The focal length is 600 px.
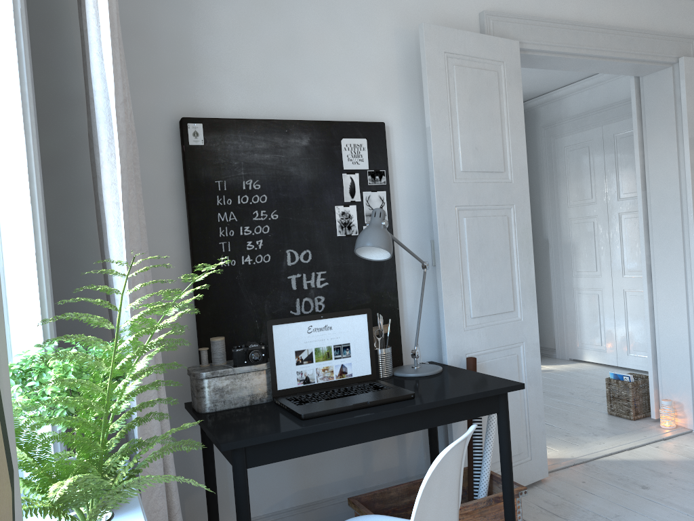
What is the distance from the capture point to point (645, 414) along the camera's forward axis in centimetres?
420

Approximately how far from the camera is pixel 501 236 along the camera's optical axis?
307 cm

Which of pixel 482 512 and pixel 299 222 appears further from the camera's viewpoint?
pixel 299 222

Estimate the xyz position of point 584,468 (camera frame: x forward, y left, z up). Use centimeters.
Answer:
(337, -133, -110)

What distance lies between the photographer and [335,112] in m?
2.81

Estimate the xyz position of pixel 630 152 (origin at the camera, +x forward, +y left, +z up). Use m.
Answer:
(5.46, -2.58, 1.08)

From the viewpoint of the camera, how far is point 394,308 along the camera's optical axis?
2865 millimetres

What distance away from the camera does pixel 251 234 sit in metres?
2.58

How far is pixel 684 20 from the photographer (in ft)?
12.5

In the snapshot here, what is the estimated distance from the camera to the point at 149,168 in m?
2.46

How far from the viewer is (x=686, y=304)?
12.5 feet

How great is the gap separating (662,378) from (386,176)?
253cm

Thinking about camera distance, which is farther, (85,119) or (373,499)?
(373,499)

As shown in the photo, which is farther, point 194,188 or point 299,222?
point 299,222

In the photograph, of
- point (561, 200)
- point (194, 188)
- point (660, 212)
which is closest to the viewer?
point (194, 188)

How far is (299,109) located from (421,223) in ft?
2.66

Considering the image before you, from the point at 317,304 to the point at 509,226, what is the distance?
1128mm

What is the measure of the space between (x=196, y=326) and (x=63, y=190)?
29.3 inches

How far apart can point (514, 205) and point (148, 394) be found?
7.03ft

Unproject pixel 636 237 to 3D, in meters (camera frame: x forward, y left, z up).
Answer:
(5.48, -2.64, 0.31)

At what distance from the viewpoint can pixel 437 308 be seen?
3036 millimetres

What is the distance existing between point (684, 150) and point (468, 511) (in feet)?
8.89

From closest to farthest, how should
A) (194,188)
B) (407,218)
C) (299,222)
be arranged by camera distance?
(194,188)
(299,222)
(407,218)
